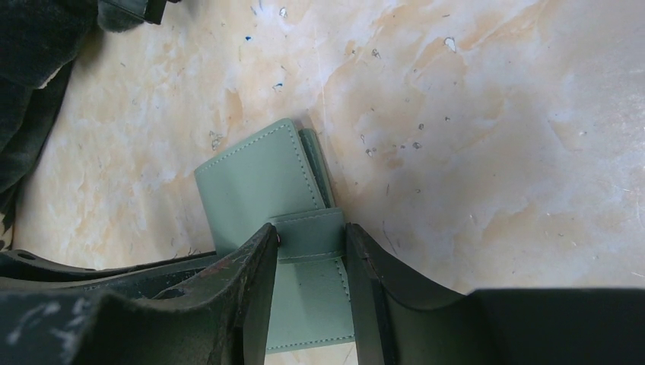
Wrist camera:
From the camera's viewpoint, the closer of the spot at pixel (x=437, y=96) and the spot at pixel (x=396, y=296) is the spot at pixel (x=396, y=296).
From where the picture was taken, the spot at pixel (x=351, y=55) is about 14.5 cm away.
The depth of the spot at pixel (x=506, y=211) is 11.8 cm.
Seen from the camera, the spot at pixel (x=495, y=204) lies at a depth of 12.0 cm.
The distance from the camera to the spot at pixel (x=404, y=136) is 13.6 cm.
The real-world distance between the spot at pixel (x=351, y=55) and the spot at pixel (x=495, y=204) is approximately 8.5 cm.
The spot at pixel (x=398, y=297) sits 6.8 cm from the camera.
